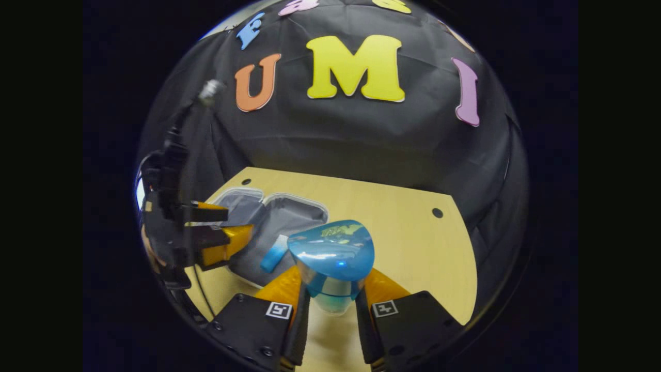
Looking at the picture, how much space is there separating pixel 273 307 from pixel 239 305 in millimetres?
19

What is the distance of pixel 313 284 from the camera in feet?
0.288

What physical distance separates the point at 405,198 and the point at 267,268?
53.4 cm

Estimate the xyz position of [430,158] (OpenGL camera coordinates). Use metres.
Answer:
(0.413, 0.195, -0.569)

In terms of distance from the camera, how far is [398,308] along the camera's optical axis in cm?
6.7

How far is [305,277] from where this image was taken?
0.289ft

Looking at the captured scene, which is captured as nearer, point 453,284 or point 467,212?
point 453,284

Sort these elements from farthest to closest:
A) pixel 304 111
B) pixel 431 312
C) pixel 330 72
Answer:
pixel 304 111
pixel 330 72
pixel 431 312

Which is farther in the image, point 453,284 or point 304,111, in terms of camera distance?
point 304,111

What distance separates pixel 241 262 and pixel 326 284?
1.255ft

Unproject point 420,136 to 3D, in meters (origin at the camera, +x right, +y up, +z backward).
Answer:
(0.349, 0.278, -0.526)

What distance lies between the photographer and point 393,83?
1.395 feet

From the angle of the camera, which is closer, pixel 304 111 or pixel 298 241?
pixel 298 241

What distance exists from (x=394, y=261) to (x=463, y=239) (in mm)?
278

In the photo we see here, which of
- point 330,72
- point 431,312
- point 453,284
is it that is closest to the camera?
point 431,312

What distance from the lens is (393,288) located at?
3.70 inches

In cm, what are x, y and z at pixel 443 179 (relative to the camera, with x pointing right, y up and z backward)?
(50.2, 11.0, -60.4)

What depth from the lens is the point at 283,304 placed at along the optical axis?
0.076 meters

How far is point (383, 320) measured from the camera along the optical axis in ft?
0.195

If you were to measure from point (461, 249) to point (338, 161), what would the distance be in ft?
2.006

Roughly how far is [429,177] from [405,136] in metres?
0.228

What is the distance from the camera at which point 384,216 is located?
1.735 ft

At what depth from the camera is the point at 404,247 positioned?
420mm
